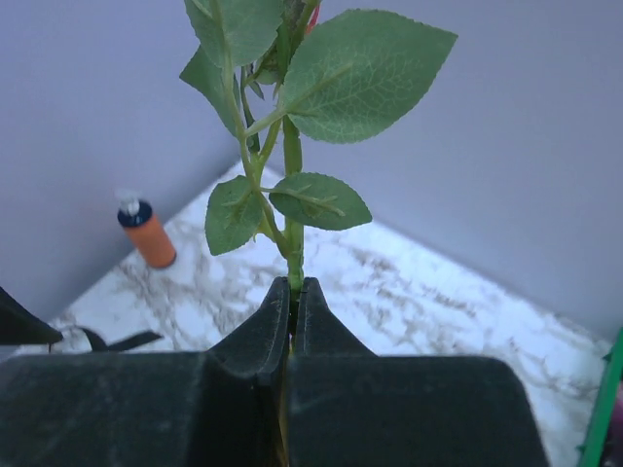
Q1. Pixel column 127, row 246 and the small orange bottle at column 148, row 233: distance?
A1. ~15.2 cm

Q2. If I drew a straight line from pixel column 158, row 233 to the leaves at column 359, row 68, how long would it be?
A2. Around 61.8 cm, point to point.

Q3. please estimate depth for the small orange bottle at column 148, row 233
A3. Maybe 62.2 cm.

Q4. quick q: pixel column 289, row 217 under 20 cm from the cam? True or false?
A4. true

